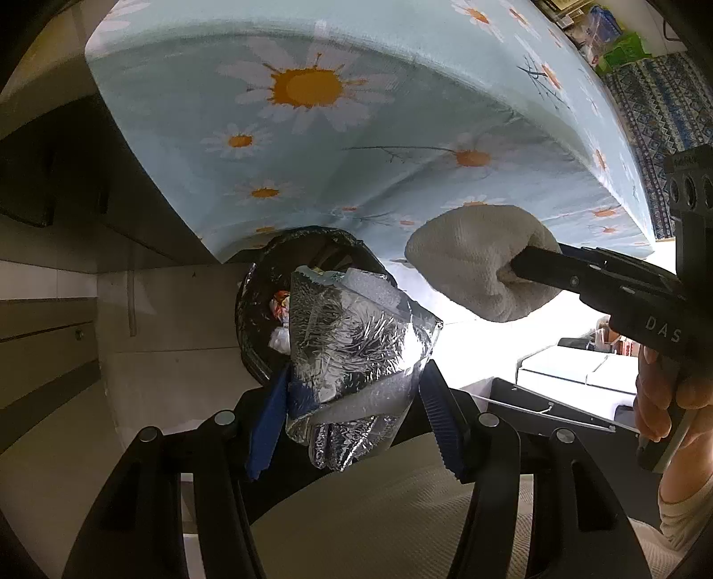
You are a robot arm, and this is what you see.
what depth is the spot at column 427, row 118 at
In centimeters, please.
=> 10.1 cm
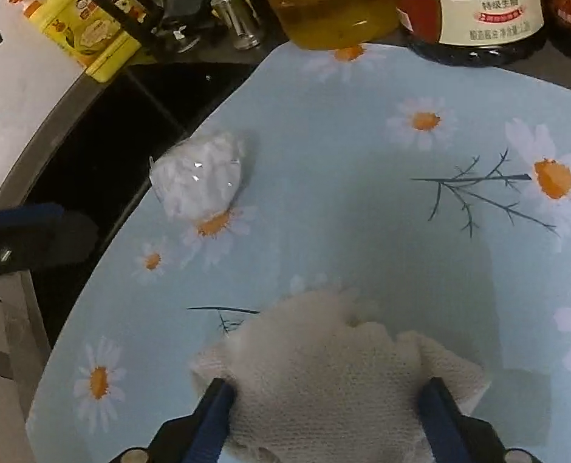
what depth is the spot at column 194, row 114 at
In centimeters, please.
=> 31.7 cm
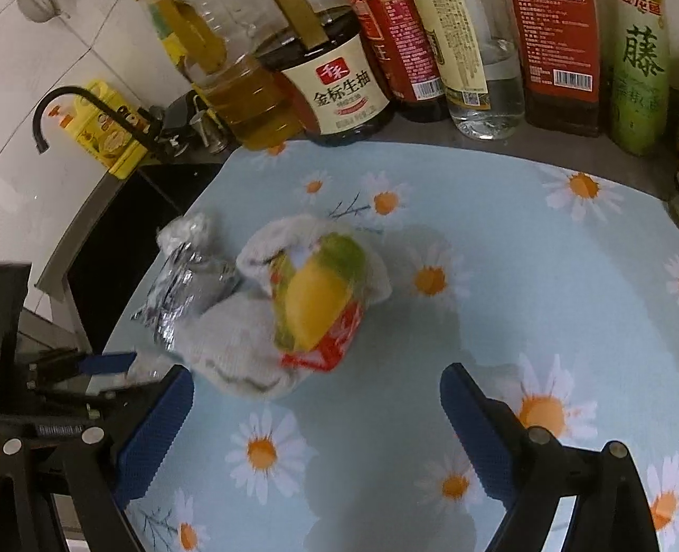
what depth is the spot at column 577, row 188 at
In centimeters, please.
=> 17.1 cm
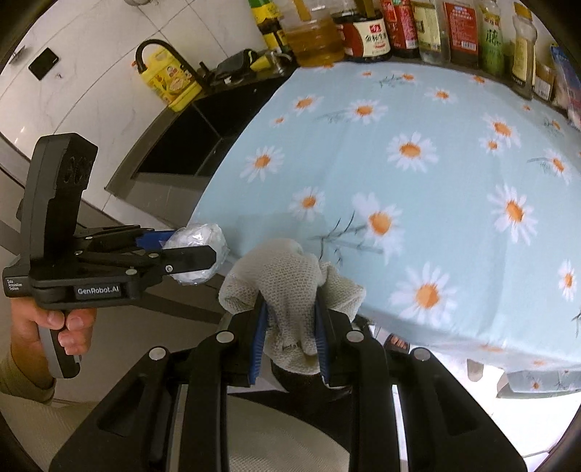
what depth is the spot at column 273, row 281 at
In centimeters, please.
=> 11.2 cm
